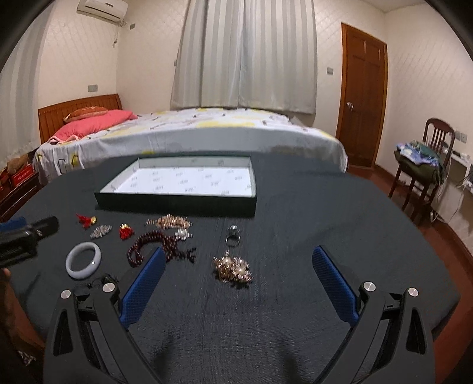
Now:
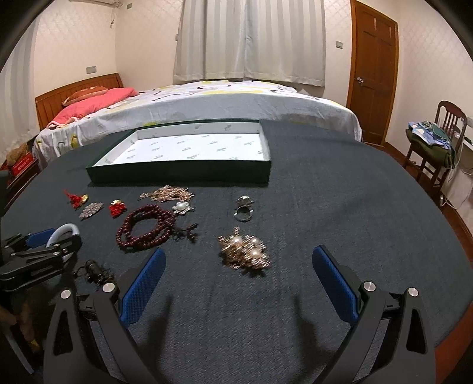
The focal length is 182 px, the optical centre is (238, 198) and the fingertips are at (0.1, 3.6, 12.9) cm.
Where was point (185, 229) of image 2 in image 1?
[186, 251]
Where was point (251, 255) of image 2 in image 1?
[238, 271]
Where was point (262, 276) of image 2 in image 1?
[246, 288]
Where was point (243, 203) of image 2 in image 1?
[232, 232]
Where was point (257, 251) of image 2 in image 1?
[243, 269]
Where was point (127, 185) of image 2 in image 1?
[132, 211]
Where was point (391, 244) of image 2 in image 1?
[365, 262]
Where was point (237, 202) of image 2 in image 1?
[227, 231]
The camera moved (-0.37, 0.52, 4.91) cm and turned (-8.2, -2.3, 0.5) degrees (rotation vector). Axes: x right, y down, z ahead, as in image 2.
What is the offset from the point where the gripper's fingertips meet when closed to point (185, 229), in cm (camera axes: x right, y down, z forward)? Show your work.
Same point in image 1: (186, 251)
Lens distortion: too large to triangulate
Estimated depth ≈ 18.6 cm
Right of the camera ≈ -5.7 cm
Down from the camera ≈ 3.2 cm
From the fingertips = (right, down, depth) − fingertips = (-5.7, 3.2, 18.6) − (0.1, 3.6, 12.9) = (-5.8, -0.4, 5.7) cm
If I closed now, would that point be between the fingertips? no
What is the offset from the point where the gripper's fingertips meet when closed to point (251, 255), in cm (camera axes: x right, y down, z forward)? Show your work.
Same point in image 1: (238, 271)
Lens distortion: too large to triangulate
Estimated depth ≈ 14.7 cm
Right of the camera = (x − centre x) × depth / focal length = (251 − 238) × 14.7 / 182 = 1.1 cm
Down from the camera = (y − centre y) × depth / focal length = (255 − 198) × 14.7 / 182 = 4.6 cm
From the fingertips = (right, down, depth) − fingertips = (1.1, 4.6, 14.7) − (0.1, 3.6, 12.9) = (1.0, 1.0, 1.8) cm
If I closed now, would that point be between the fingertips? maybe
